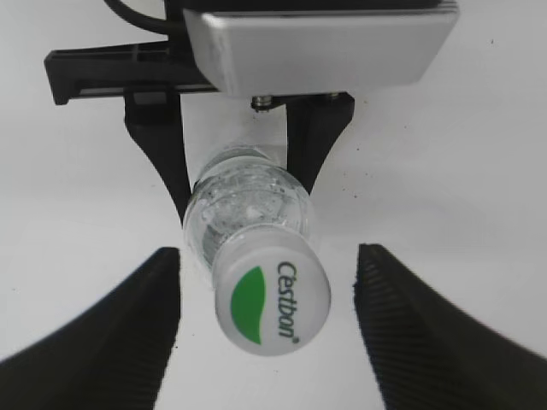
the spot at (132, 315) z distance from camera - 83 mm
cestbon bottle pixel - (249, 206)
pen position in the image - not in the image
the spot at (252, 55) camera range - 108 mm
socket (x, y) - not in this picture
